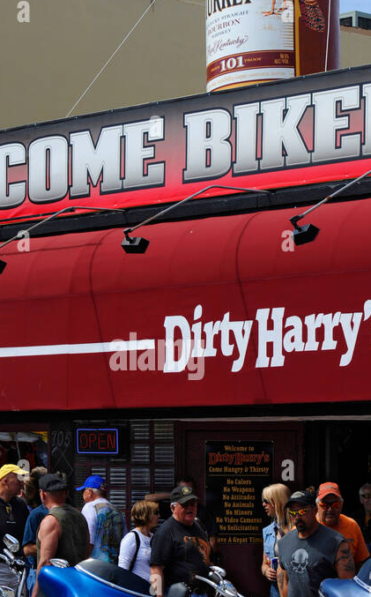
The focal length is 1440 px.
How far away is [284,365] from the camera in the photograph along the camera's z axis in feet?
45.3

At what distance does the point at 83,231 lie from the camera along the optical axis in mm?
16588

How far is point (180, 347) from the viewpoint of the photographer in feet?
48.0

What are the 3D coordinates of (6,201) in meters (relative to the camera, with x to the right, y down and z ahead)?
(-2.21, -1.19, 17.80)

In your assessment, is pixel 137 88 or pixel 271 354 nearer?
pixel 271 354

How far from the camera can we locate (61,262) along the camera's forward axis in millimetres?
15916

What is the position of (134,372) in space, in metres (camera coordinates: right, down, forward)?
(-0.53, 0.77, 14.99)

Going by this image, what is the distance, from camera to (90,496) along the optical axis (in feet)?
42.8

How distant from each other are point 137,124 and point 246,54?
1.45 metres

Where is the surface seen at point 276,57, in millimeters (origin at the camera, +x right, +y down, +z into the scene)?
(1005, -2663, 16182)

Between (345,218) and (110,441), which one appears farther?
(110,441)

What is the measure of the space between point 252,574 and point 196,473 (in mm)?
1314

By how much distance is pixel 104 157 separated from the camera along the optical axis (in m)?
16.7

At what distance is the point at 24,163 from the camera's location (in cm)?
1762

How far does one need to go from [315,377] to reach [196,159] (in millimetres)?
3428

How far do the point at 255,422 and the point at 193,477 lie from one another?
102 centimetres

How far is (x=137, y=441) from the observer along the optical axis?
1598 cm

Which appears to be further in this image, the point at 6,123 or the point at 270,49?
the point at 6,123

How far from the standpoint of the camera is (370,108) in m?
14.4

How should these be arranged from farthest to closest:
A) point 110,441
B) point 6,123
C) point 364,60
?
point 364,60
point 6,123
point 110,441

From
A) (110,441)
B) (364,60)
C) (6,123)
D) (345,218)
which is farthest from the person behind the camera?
(364,60)

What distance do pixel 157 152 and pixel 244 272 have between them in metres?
2.68

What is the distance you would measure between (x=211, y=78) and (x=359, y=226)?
3.97 meters
